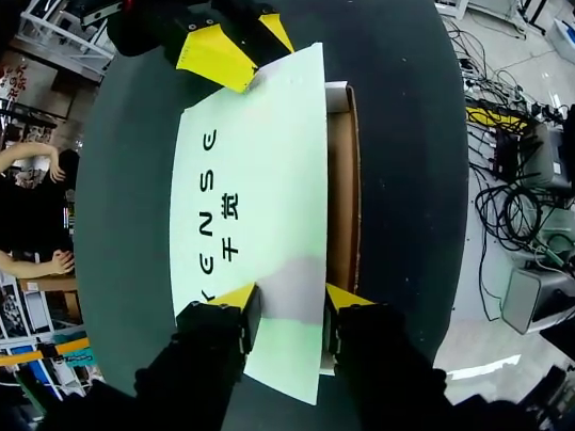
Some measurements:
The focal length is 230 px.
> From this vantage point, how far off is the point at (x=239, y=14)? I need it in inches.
3.9 inches.
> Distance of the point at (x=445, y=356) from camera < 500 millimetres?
No.
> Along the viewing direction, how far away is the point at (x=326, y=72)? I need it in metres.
0.164 metres.
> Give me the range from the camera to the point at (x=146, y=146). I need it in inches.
9.4 inches.
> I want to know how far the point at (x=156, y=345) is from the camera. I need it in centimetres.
23.7 centimetres.
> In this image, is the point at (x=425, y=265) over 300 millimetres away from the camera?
No.
